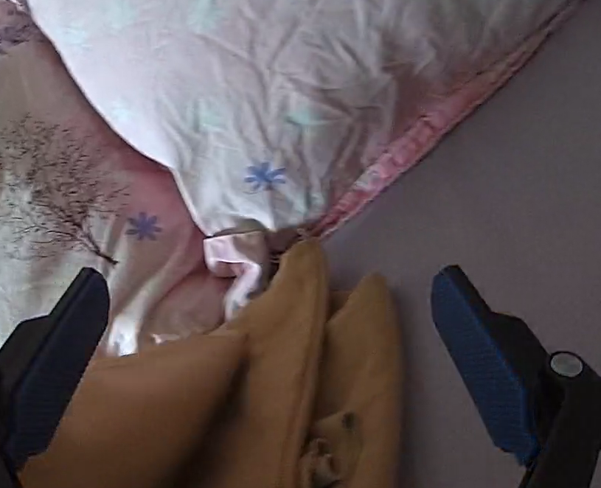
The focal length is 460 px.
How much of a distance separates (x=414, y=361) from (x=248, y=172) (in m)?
0.147

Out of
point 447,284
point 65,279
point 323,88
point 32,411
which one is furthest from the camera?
point 65,279

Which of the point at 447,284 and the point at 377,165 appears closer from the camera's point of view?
the point at 447,284

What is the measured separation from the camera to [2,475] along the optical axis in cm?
4.7

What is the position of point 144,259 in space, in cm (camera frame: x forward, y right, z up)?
(32.8, -11.6, -1.4)

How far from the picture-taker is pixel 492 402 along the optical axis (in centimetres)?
8.0

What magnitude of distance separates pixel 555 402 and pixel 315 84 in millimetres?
197

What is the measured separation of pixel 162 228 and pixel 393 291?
184 mm

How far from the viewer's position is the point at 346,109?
23.8 centimetres

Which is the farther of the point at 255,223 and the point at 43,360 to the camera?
the point at 255,223

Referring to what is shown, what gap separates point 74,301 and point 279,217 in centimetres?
21.0

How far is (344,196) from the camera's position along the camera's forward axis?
29.1cm

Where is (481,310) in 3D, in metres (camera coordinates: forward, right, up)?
(0.091, 0.038, -0.015)

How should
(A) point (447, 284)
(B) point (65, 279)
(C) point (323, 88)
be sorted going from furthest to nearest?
(B) point (65, 279) > (C) point (323, 88) > (A) point (447, 284)

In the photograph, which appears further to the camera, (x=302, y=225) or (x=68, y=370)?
(x=302, y=225)

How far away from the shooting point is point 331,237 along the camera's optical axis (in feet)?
1.005

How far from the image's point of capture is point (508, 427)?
0.239 ft

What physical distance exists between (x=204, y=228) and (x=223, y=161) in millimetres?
62

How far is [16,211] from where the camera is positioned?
30.4cm

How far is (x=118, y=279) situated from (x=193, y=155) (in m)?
0.125

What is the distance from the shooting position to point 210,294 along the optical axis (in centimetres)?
33.5

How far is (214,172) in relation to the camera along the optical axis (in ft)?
0.900

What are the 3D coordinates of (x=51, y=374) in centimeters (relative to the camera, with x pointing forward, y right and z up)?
(7.7, -4.7, -2.8)
